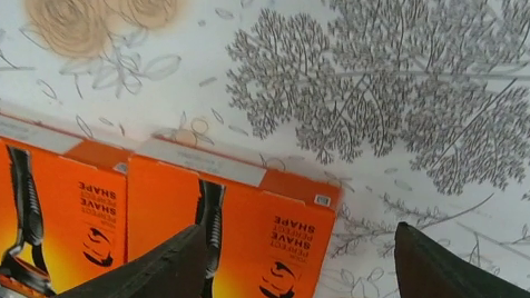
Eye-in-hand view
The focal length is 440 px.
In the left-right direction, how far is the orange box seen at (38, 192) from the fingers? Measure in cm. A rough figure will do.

13cm left

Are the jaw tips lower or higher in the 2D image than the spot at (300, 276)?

Higher

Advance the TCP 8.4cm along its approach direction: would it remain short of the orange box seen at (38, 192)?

No

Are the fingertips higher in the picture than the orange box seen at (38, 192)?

No

